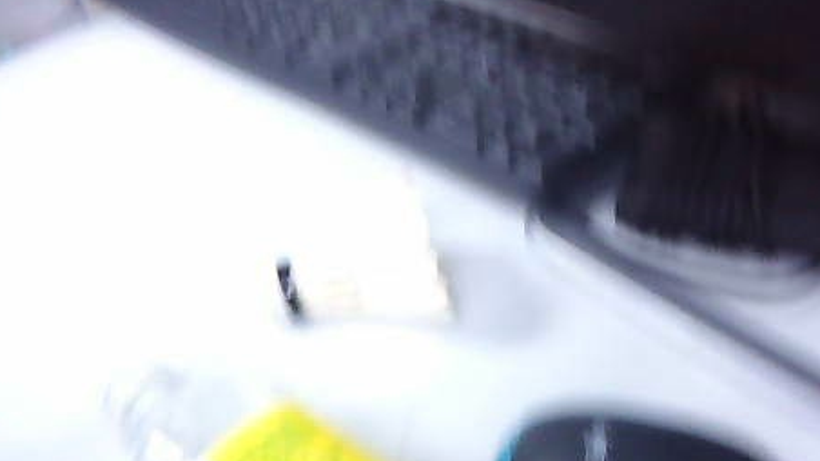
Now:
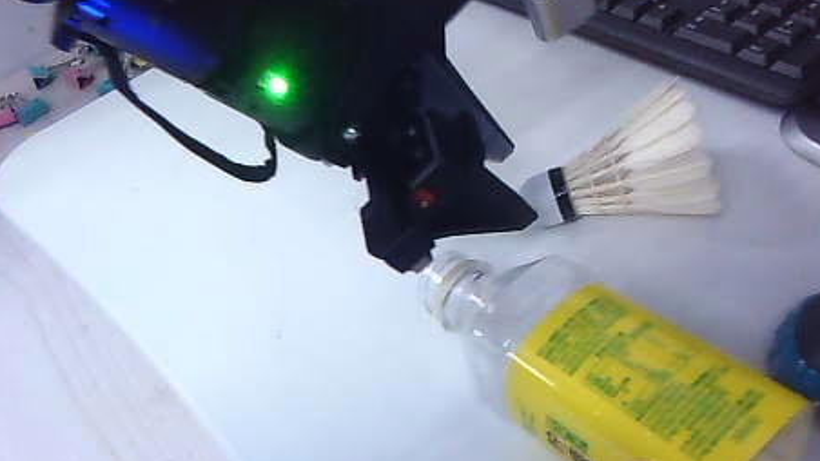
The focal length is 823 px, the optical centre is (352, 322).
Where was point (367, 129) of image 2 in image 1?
moved
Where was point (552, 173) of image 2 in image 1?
[281, 271]
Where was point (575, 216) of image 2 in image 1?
[310, 316]
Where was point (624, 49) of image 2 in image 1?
[379, 141]
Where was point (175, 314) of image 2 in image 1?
out of view
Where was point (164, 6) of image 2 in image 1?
moved
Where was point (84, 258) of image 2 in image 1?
out of view
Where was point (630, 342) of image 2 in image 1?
out of view
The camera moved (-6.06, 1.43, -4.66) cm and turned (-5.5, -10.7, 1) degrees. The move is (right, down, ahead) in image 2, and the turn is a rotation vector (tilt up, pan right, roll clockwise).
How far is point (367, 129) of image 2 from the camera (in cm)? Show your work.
In image 1: it moved, so can't triangulate
Depth by eye ≈ 30.1 cm
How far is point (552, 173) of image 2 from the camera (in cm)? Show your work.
In image 1: (281, 271)
Lens distortion: small
Corrected for the turn = (281, 271) rotated by (5.5, 10.7, -1) degrees = (434, 191)
Shift in x = 434 - 552 = -118 px
Pixels from centre = 434 - 352 = 82 px
Depth = (focal length × move right - pixels from centre × move ahead) / shift = (823 × (-6.06) - 82 × (-4.66)) / (-118) = (-4987.38 - (-382.12)) / (-118) = -4605.26 / (-118) = 39.0 cm
